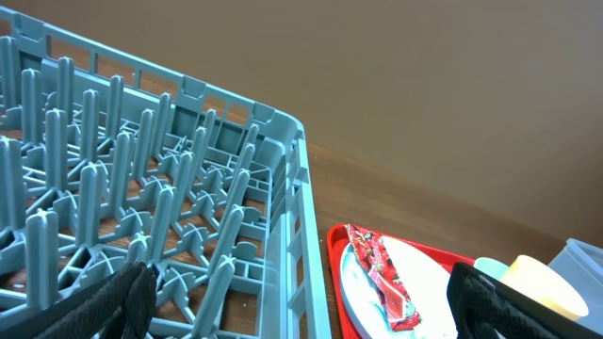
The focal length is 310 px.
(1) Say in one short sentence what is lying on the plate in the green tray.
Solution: The tray is red, not green, and a red patterned wrapper is lying on the plate in it.
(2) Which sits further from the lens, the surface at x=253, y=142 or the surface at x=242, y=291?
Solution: The surface at x=253, y=142.
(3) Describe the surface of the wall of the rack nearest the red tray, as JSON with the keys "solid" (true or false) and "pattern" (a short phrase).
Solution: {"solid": false, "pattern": "rectangular openings between slats"}
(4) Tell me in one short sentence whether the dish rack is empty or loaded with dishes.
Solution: The dish rack is empty.
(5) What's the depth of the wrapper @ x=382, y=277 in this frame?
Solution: 13.0 inches.
